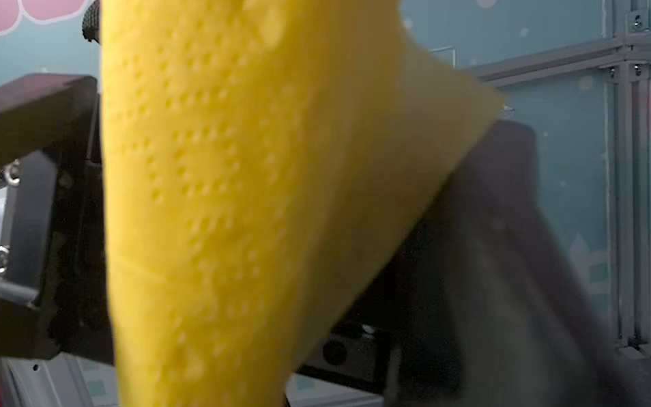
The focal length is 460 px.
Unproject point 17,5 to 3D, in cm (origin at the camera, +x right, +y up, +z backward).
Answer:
(-44.6, 27.4, -56.3)

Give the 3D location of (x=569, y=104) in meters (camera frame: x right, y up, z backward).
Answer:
(0.338, 0.142, -0.798)

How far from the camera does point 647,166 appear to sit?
0.82 metres

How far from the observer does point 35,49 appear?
0.58 metres

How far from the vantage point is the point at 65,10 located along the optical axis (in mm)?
583

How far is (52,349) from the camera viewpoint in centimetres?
10.4

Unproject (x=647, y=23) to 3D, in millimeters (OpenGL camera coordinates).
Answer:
(413, 232, -755)

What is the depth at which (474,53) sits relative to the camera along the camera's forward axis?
0.75 metres

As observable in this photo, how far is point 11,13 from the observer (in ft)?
1.85

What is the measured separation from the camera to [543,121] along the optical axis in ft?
2.61

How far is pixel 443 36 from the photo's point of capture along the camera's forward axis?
729 mm

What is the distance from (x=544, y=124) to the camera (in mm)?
799
